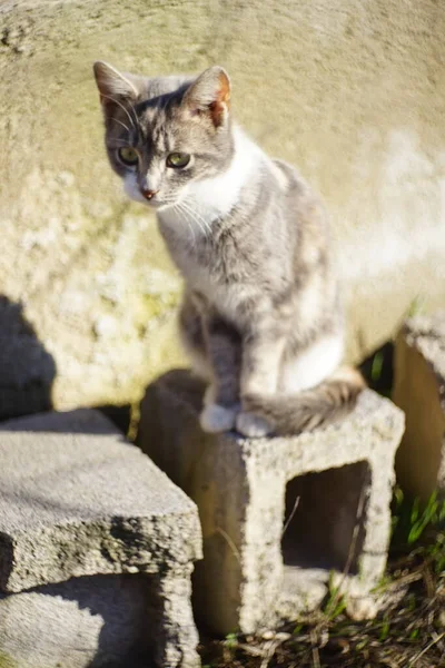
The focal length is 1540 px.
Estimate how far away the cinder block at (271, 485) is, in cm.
135.7
